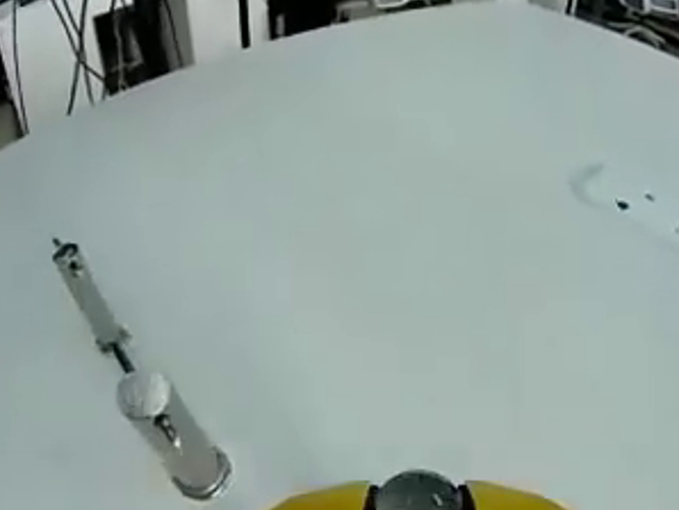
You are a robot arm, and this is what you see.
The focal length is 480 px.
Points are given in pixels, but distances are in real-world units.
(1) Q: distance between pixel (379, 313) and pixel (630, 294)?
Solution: around 15 centimeters
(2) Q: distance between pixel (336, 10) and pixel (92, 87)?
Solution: around 121 centimeters
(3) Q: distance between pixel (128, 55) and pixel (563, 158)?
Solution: around 251 centimeters
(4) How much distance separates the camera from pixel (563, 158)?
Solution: around 36 centimeters
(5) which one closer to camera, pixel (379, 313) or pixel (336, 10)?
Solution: pixel (379, 313)
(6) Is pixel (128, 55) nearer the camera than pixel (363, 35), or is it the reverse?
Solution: pixel (363, 35)
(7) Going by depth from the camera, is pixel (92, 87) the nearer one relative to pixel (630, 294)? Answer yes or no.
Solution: no
